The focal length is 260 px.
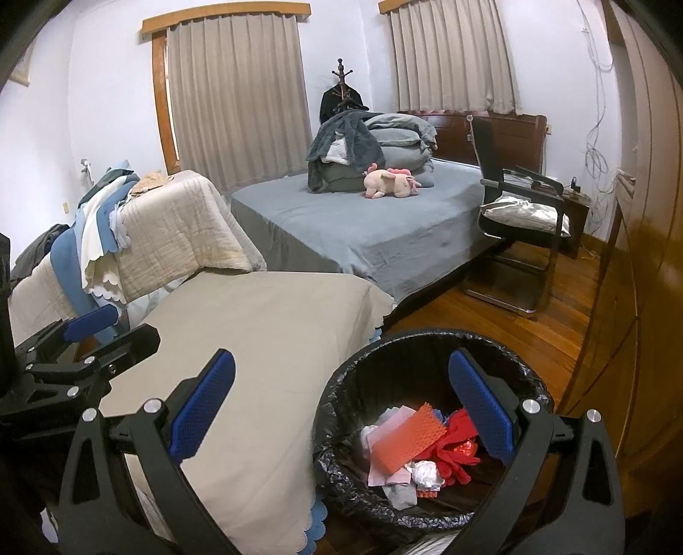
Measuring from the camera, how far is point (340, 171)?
155.3 centimetres

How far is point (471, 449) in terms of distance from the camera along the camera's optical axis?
1.067 ft

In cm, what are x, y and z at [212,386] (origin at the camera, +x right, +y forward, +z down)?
(-5.3, 9.1, 4.4)

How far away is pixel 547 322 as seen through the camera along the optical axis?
1.02 metres

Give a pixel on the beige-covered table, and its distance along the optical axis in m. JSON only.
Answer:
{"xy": [273, 333], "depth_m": 0.504}

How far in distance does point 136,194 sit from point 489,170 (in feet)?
4.81

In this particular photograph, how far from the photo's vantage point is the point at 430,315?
1.21 m

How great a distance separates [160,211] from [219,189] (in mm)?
2048

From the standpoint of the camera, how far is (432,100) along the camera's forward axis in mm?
2159

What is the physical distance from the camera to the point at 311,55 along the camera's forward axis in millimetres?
2169

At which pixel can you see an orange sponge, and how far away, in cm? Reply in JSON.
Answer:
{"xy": [404, 444], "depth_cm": 33.7}

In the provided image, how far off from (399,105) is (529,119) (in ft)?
4.99

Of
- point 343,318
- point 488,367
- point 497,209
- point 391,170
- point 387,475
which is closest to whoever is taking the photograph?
point 387,475

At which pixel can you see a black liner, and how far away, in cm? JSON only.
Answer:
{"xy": [337, 384], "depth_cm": 36.8}

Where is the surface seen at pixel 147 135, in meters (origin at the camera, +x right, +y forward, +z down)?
(-1.875, 1.682, -1.387)

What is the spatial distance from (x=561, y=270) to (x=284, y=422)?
1.93 meters

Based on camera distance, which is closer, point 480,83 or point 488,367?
point 488,367

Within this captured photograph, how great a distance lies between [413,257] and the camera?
1056 millimetres

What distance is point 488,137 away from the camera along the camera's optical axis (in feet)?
3.44

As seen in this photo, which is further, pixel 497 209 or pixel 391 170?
pixel 391 170
